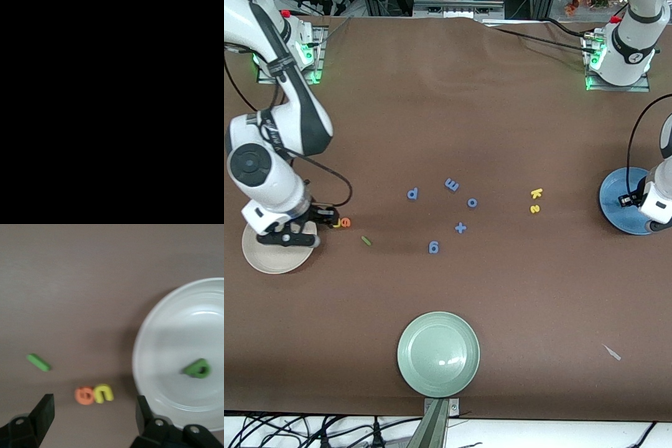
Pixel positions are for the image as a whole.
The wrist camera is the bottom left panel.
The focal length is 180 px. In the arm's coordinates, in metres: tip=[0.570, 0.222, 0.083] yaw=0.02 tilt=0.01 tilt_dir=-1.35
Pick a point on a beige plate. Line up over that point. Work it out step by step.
Beige plate: pixel (218, 317)
Going straight down, the gripper lands at: (99, 371)
Offset right in the picture ~ 0.158 m
Offset up in the picture ~ 0.073 m
Picture right, in the arm's axes = (cos(yaw), sin(yaw)) = (cos(0.02), sin(0.02)) = (1.000, 0.020)
Picture up, in the arm's axes = (-sin(yaw), cos(yaw)) = (-0.020, 1.000)
Move = offset right * picture right + offset up * picture up = 0.158 * (1.000, 0.020) + 0.073 * (-0.020, 1.000) = (0.157, 0.076) m
Goal = tip + move = (0.570, 0.222) + (0.157, 0.076) = (0.727, 0.298) m
Length of the move = sqrt(0.157**2 + 0.076**2) = 0.174 m
Lined up before moving (within 0.02 m)? 0.174 >= 0.02, so no
